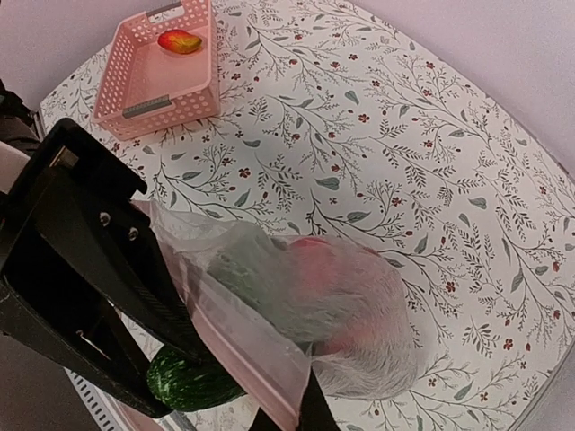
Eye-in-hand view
**Question:** Report the depth value at the vegetable at pixel (193, 382). In centimeters, please. Tell me briefly.
**Answer:** Around 8.7cm.

**Question:** How far would I have to move to get from the bag at pixel (359, 296) to the spot at (221, 143) in a straight line? In centimeters, please. Tell me briefly.
**Answer:** Around 30.0cm.

**Question:** Estimate the extra distance from the camera to the pink latticed basket at pixel (148, 108) compared with the bag at pixel (359, 296). In centimeters, please. Tell me briefly.
**Answer:** Estimated 5.7cm.

**Question:** camera distance: the zipper at pixel (238, 346) less than the spot at (508, 201)? True or false?
**Answer:** true

**Question:** Estimate how far from the lens the spot at (252, 65) is. In centimeters, please. Tell me briefly.
**Answer:** About 50.8cm from the camera.

**Question:** Can you tell if the spot at (355, 361) is closer to the camera than the spot at (427, 153)? True or false?
**Answer:** true

**Question:** Please compute the straight-line distance between the zipper at pixel (238, 346) and the pink latticed basket at pixel (148, 108). In centimeters, please. Tell me briefly.
**Answer:** About 41.5cm.

